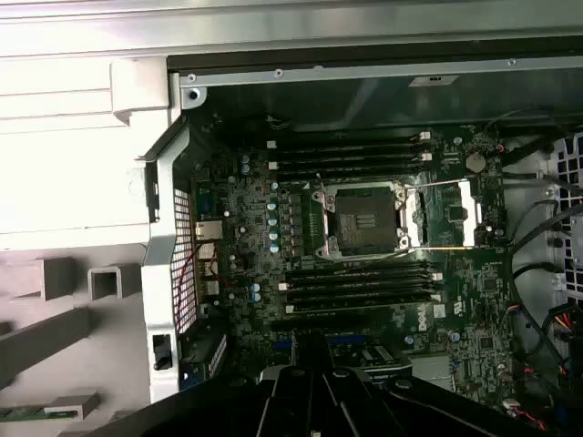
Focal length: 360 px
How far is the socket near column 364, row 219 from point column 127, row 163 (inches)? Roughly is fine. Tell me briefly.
10 in
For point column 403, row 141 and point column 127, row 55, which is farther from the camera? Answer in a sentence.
It's point column 403, row 141.
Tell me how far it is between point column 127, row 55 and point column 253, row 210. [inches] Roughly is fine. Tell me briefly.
About 7 in apart.
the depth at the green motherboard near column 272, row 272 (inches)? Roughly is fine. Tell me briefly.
14 in from the camera.
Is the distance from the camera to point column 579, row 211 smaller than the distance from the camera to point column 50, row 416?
yes
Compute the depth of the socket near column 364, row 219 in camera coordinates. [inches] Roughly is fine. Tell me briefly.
Depth: 14 in.
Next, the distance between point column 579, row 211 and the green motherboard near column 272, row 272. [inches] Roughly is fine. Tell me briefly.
Around 11 in.
